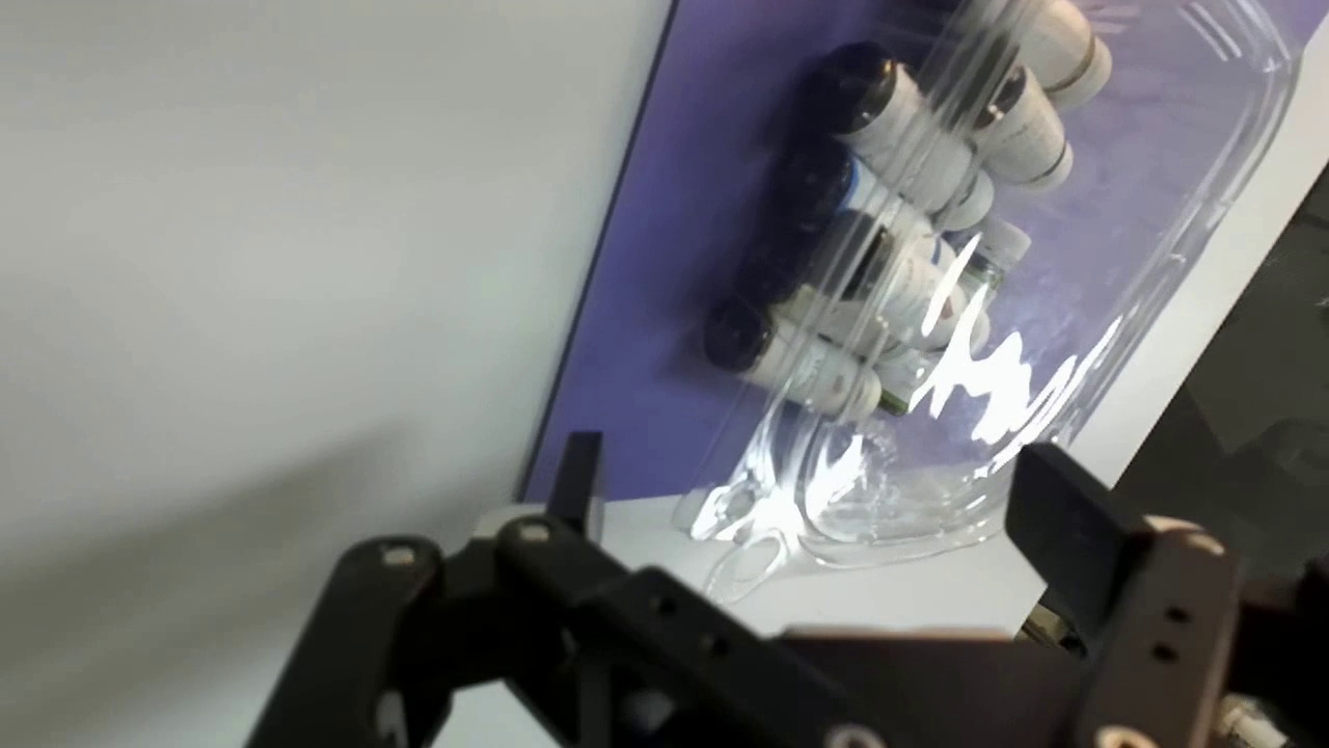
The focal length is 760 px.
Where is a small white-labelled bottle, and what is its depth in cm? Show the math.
Pixel: (1022, 143)
Edge pixels: (983, 159), (1056, 113)
Size in the image = √((1056 - 983)² + (159 - 113)²) = 86 px
Physical size ≈ 2.6 cm
Depth = focal length × physical size / size in the image = 760 × 2.6 / 86 = 23.0 cm
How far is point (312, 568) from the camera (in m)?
0.214
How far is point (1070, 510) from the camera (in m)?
0.137
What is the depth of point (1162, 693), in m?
0.076
